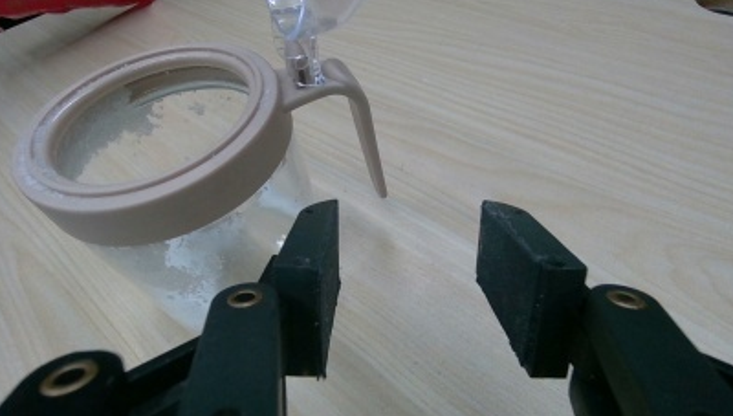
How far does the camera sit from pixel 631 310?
0.210ft

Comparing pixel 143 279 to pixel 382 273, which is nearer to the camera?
pixel 143 279

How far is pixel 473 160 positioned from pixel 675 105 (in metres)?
0.13

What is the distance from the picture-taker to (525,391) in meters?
0.14

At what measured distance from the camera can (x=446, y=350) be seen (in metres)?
0.16

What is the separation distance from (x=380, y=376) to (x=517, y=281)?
3.65 inches

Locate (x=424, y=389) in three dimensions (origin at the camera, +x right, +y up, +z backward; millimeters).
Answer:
(22, -68, -149)

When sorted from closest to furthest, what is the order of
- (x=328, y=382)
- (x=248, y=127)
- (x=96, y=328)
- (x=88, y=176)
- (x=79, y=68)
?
(x=248, y=127)
(x=88, y=176)
(x=328, y=382)
(x=96, y=328)
(x=79, y=68)

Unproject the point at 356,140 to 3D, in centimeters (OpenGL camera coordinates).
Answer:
(-0.6, 4.1, -24.1)

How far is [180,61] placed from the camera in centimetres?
14.3

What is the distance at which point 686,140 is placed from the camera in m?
0.21

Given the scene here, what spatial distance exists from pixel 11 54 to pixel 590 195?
0.49m

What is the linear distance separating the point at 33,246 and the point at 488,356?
237 mm

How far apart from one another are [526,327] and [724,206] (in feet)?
0.58

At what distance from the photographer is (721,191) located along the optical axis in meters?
0.19

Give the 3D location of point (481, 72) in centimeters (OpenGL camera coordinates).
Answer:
(7.9, 9.4, -27.2)

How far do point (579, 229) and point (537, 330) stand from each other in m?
0.13

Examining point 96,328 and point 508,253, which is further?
point 96,328

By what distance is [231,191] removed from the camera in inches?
4.28

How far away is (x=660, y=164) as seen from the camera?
0.20 metres

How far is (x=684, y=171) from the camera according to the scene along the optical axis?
0.20 metres

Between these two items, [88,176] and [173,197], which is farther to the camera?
[88,176]

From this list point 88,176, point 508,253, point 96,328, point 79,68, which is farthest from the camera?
point 79,68
